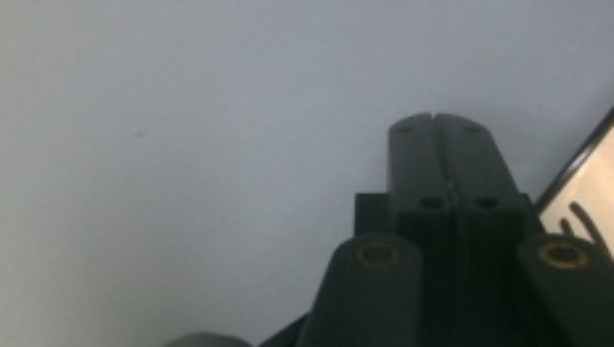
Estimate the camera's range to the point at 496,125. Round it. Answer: 11 centimeters from the camera.
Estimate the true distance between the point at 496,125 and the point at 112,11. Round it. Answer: I'd say 10 centimeters.
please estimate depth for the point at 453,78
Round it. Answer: The point at 453,78 sits about 12 centimeters away.
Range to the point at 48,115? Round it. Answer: Estimated at 15 centimeters.
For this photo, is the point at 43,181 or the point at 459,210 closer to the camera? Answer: The closer one is the point at 459,210.
